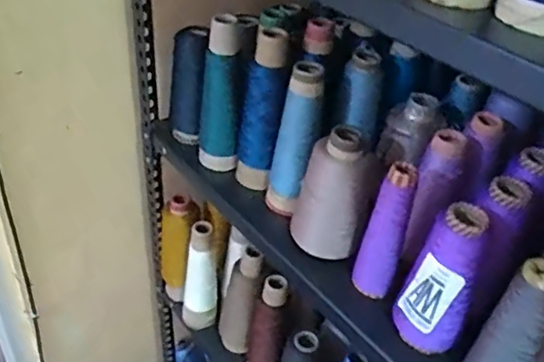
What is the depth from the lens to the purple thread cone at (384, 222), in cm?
65.3
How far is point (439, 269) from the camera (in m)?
0.57
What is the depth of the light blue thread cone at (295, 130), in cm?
74.2
